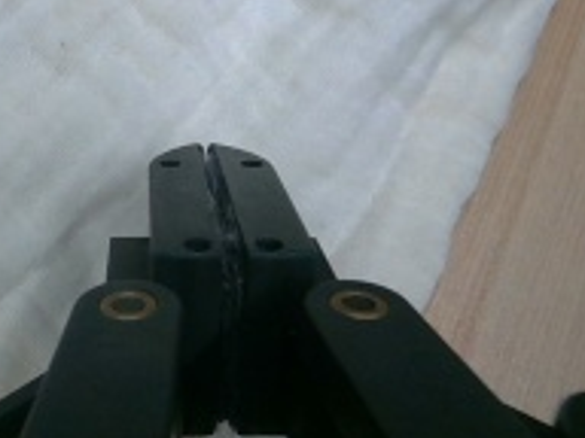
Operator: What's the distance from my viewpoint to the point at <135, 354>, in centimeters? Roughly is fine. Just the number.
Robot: 6
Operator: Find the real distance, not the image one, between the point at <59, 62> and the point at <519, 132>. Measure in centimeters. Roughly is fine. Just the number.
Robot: 9
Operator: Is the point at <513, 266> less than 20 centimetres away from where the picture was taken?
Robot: Yep
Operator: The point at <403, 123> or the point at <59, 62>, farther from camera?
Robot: point at <403, 123>
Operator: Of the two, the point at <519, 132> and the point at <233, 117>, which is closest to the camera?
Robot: point at <233, 117>
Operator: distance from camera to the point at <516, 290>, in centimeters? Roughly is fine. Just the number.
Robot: 13
